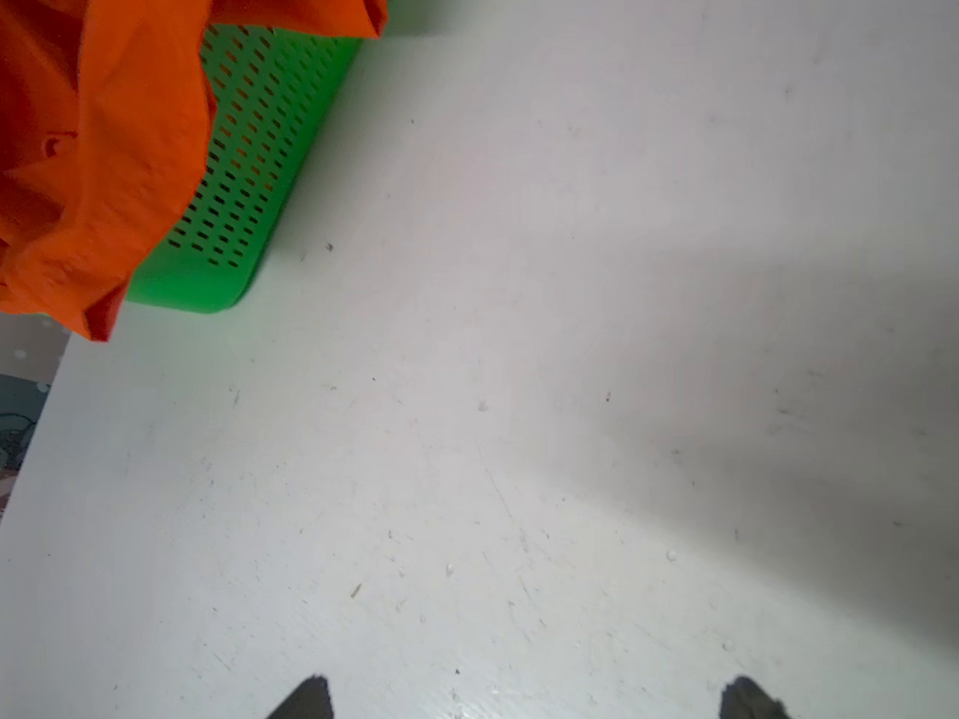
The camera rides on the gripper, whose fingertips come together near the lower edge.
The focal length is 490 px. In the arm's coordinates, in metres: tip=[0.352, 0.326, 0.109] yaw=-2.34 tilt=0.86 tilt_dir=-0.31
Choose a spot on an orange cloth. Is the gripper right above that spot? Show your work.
Orange cloth: pixel (51, 89)
Going straight down, the gripper lands at: (645, 640)
Gap right in the picture ~ -0.293 m
Gap up in the picture ~ 0.273 m
Picture right, in the arm's axes = (cos(yaw), sin(yaw)) = (cos(-2.34), sin(-2.34)) = (-0.696, -0.718)
Picture up, in the arm's axes = (-sin(yaw), cos(yaw)) = (0.718, -0.696)
Move = gap right * picture right + gap up * picture up = -0.293 * (-0.696, -0.718) + 0.273 * (0.718, -0.696) = (0.400, 0.020) m
Target = tip + move = (0.352, 0.326) + (0.400, 0.020) = (0.752, 0.346) m
Distance to move = sqrt(0.400**2 + 0.020**2) = 0.400 m
Lined up (within 0.02 m)? 0.400 >= 0.02, so no
